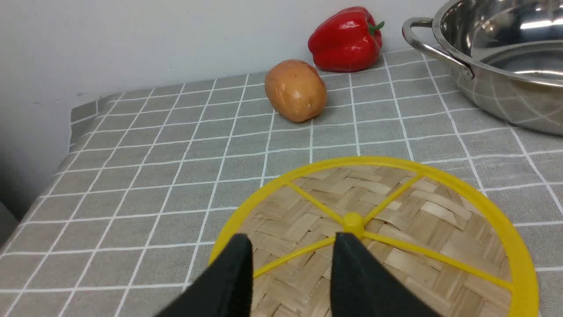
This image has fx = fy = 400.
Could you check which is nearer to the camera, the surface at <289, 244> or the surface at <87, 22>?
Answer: surface at <289, 244>
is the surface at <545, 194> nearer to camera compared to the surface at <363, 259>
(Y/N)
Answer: N
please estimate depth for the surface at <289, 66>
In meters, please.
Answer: 0.424
